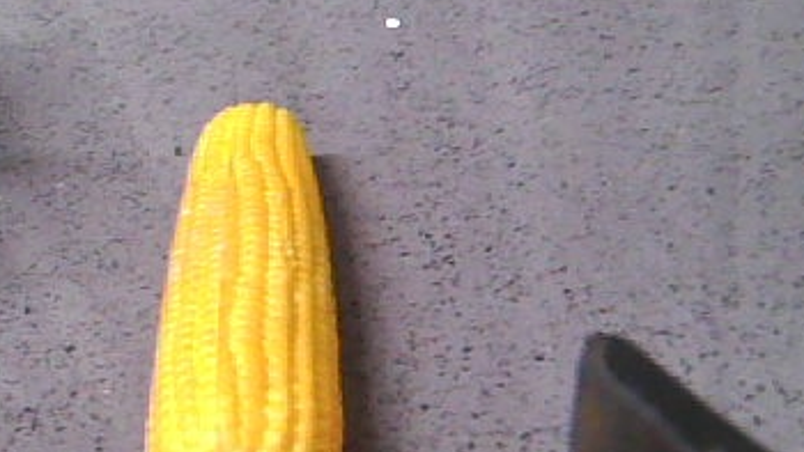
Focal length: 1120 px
Operator: how far left right up down to get on the corn seen at 242,441
Robot: 3 millimetres left and 99 millimetres down should do it.
Operator: I need the approach-axis distance from the fingertips to the corn seen at 242,441.
Robot: About 128 millimetres.
